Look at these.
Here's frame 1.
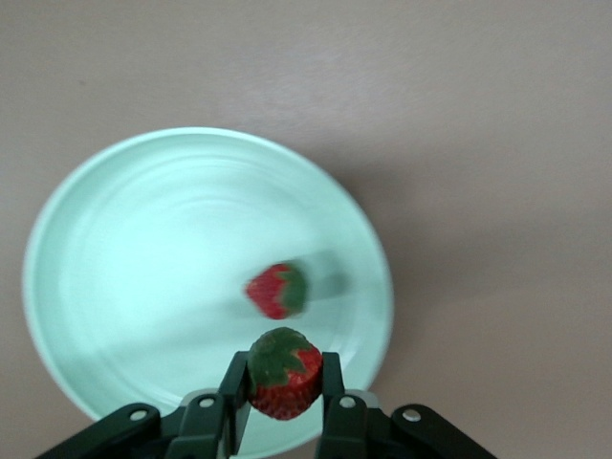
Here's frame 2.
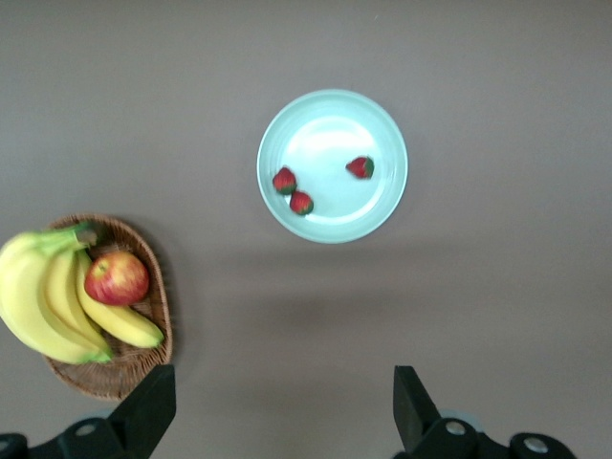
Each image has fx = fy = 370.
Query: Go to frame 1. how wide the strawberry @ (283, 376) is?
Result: Around 2.7 cm.
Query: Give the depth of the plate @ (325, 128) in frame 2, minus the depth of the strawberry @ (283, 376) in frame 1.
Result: 36.5 cm.
